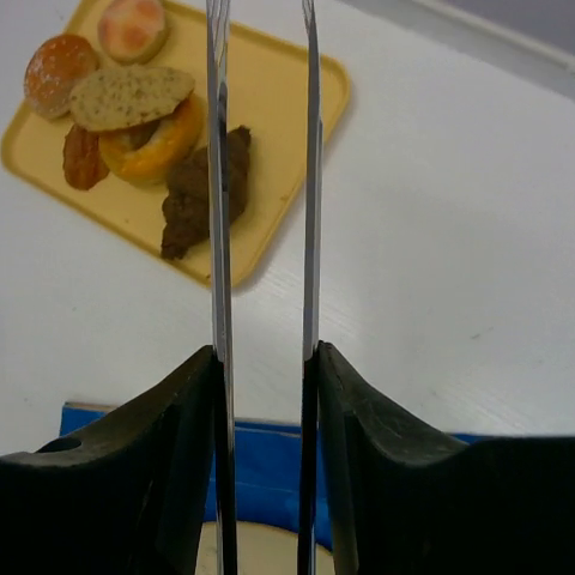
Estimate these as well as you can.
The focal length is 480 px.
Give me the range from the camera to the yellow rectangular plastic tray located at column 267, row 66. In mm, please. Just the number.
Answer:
414
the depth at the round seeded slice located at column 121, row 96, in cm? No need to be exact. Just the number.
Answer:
38
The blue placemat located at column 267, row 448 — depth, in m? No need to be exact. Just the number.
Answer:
0.36
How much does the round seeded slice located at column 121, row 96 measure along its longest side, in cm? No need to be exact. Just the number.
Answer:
10
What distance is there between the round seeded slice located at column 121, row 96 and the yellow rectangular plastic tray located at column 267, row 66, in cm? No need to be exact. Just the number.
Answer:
13
